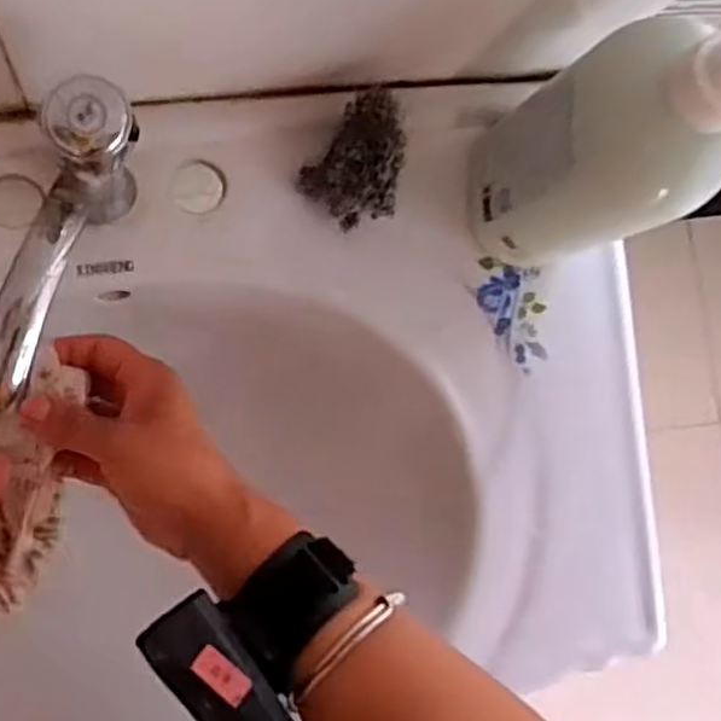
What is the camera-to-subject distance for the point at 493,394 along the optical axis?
0.518 metres

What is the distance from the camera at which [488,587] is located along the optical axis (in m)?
0.511

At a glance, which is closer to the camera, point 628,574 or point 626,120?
point 626,120

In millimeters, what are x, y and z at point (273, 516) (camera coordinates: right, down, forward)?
(-40, 69, 377)

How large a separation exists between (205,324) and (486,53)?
0.216m

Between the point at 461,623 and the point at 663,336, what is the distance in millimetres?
1099

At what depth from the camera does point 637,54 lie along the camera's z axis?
0.377 m

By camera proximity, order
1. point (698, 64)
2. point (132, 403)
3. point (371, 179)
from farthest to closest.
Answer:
point (371, 179)
point (132, 403)
point (698, 64)

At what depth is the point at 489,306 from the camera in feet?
1.697

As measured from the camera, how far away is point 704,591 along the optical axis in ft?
4.731

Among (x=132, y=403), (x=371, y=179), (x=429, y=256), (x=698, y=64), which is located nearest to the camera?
(x=698, y=64)

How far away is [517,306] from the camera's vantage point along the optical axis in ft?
1.706

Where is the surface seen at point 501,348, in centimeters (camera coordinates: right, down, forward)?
(7.9, -0.8, 52.0)

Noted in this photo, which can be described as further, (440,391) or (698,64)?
(440,391)

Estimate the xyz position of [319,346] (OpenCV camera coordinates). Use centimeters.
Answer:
(-2.6, -0.9, 50.2)

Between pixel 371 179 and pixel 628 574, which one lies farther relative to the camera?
pixel 628 574

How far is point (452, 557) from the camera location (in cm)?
50.7

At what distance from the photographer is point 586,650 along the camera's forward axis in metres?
0.524

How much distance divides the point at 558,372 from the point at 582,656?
0.162 meters

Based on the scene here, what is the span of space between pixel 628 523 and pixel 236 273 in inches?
10.61

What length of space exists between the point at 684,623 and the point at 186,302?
1241 millimetres

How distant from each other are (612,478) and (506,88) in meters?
0.234

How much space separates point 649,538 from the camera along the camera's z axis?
534 millimetres
